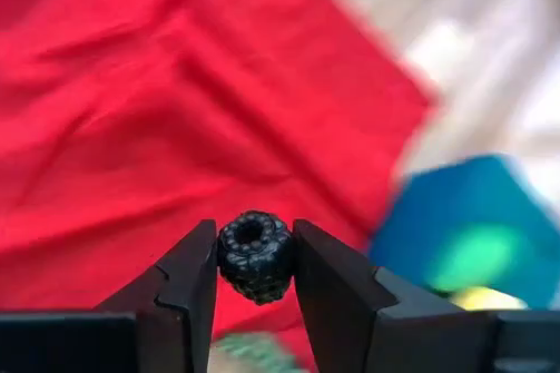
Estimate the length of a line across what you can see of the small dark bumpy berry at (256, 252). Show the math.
Real span: about 2.7 cm
Edge pixels: (256, 212), (256, 303)
Span in pixels = 303 - 212 = 91 px
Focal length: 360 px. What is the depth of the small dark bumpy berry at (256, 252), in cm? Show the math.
Depth = focal length * real span / span in pixels = 360 * 2.7 / 91 = 10.7 cm
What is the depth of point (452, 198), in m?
0.248
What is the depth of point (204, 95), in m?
0.245
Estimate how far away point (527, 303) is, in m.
0.281
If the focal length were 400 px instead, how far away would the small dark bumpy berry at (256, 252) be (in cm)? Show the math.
Depth = focal length * real span / span in pixels = 400 * 2.7 / 91 = 11.9 cm
